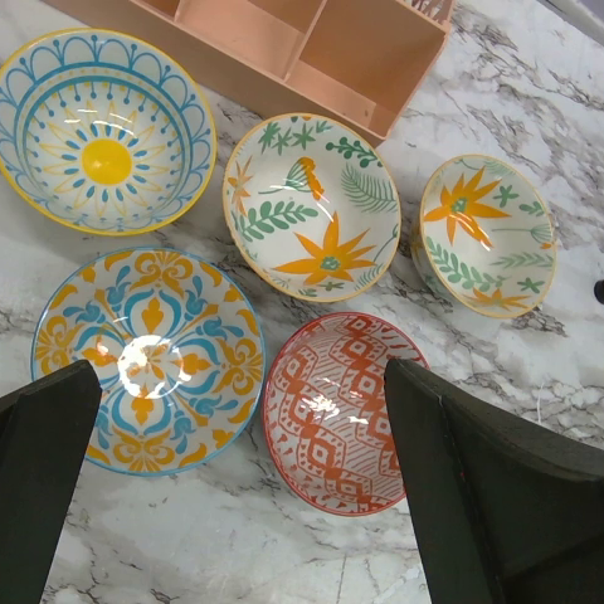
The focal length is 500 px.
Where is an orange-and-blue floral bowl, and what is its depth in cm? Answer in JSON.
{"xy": [166, 330], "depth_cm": 30.8}
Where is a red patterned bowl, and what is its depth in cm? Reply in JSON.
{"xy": [326, 420], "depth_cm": 33.3}
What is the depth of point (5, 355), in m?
0.286
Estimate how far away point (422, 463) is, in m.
0.117
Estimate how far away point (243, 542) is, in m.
0.312
